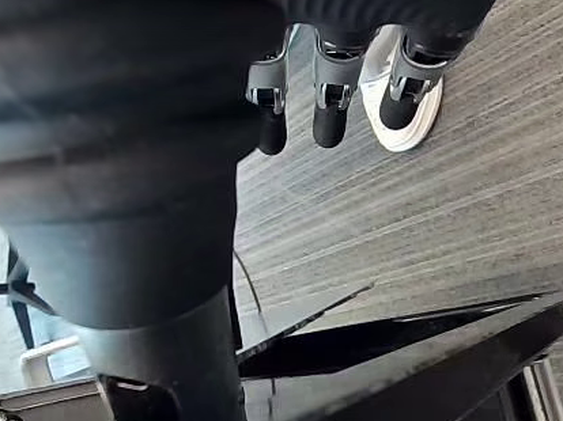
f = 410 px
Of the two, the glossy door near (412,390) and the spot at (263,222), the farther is the spot at (263,222).
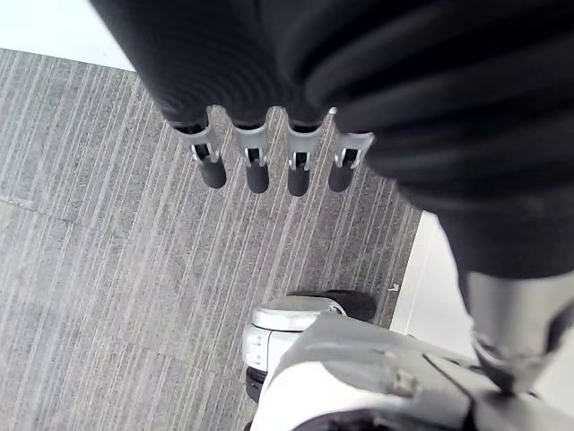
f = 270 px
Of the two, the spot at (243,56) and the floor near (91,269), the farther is the floor near (91,269).
